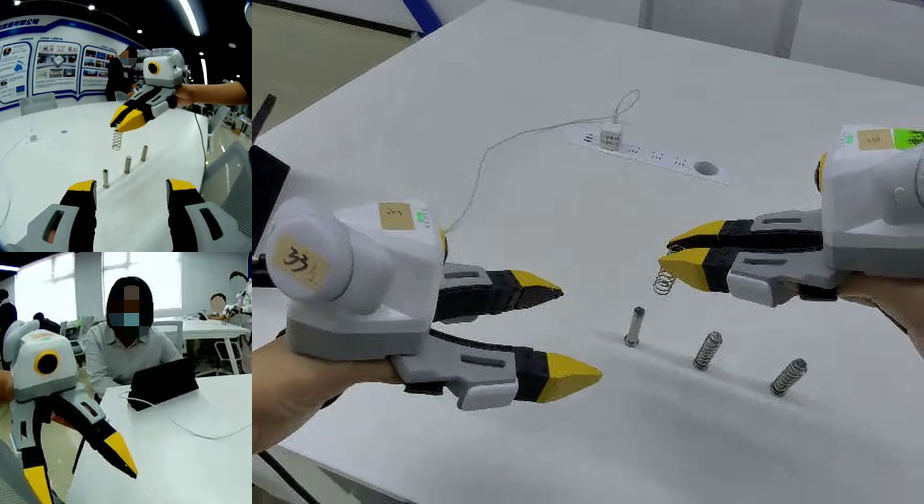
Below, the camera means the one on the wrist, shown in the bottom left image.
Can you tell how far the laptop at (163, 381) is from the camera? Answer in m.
0.594 m.

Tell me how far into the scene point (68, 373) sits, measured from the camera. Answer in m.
0.238 m.

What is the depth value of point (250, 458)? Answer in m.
0.325 m.

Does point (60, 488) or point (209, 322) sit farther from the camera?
Point (209, 322).

